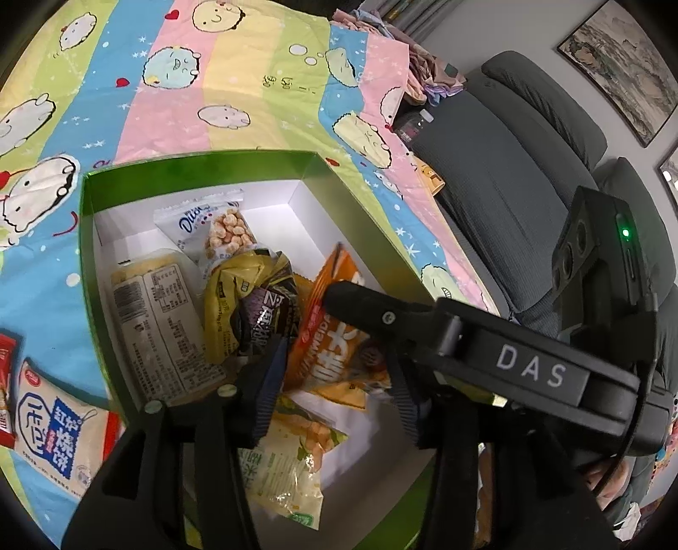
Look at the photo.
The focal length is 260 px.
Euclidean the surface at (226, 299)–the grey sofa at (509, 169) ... 29.4 in
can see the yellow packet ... YES
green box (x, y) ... (199, 163)
